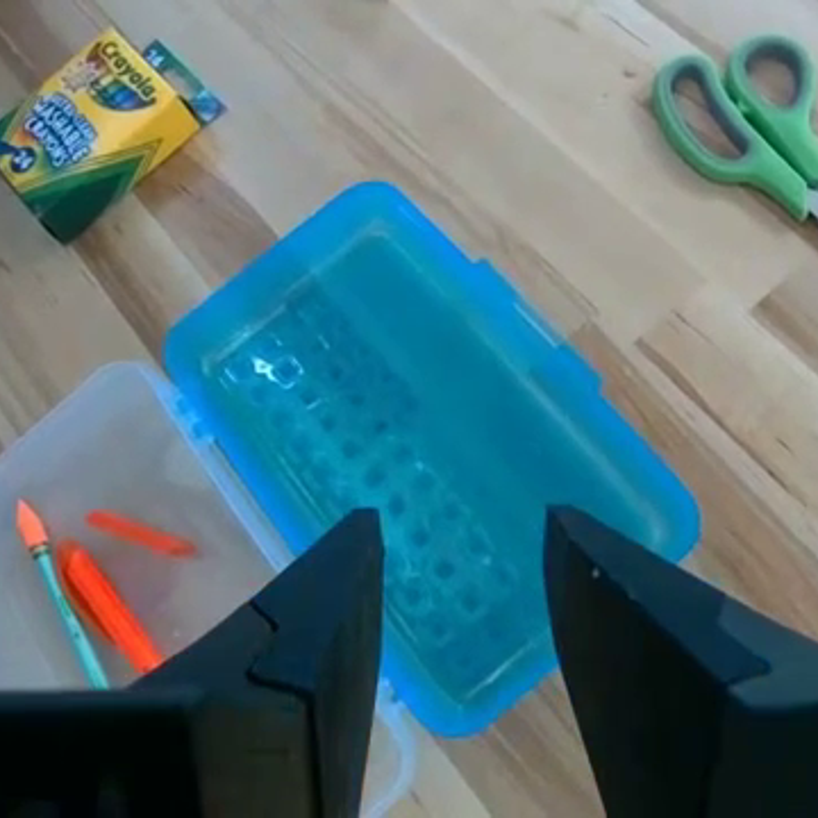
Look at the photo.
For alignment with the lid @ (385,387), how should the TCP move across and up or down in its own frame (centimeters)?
Left 2.0 cm, then down 5.6 cm.
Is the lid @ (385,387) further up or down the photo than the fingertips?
Up.
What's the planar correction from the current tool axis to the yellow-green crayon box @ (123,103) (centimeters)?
Left 16.1 cm, then up 7.1 cm.
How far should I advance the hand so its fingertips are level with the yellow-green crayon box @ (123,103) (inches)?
12.9 in.
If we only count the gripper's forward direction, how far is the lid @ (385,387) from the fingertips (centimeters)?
23.2 cm.
